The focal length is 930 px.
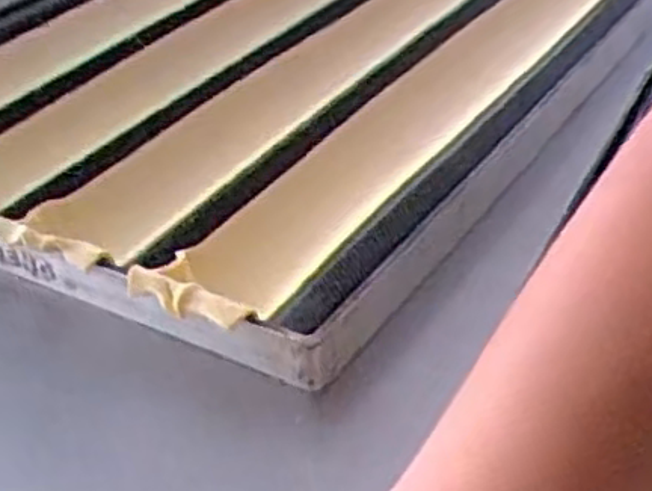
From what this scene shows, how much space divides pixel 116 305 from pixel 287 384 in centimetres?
10.1

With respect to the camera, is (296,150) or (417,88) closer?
(296,150)

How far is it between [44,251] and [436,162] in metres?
0.210

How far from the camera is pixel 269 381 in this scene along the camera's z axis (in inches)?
17.00

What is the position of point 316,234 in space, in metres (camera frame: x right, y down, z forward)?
(-0.005, -0.006, 0.548)

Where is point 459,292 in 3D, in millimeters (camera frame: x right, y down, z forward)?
(70, 24, 488)

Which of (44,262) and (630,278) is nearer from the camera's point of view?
(630,278)

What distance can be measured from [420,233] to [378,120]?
0.477 feet

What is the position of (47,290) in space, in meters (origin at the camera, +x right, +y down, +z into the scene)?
(-0.142, 0.024, 0.499)

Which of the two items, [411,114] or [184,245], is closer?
[184,245]

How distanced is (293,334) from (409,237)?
0.091 meters

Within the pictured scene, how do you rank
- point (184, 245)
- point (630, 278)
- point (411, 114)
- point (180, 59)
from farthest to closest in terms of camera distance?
point (180, 59), point (411, 114), point (184, 245), point (630, 278)

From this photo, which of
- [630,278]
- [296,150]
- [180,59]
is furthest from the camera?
[180,59]

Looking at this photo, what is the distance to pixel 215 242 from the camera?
0.487m

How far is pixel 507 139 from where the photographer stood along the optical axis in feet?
1.775

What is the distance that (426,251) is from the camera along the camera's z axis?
0.477m

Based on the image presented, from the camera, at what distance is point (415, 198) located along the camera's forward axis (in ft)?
1.596

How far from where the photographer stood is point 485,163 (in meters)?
0.521

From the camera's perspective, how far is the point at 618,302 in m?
0.267

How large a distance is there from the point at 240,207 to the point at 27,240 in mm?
106

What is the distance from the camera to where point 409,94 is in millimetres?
626

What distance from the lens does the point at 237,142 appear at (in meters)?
0.636

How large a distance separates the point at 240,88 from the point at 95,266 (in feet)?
0.647
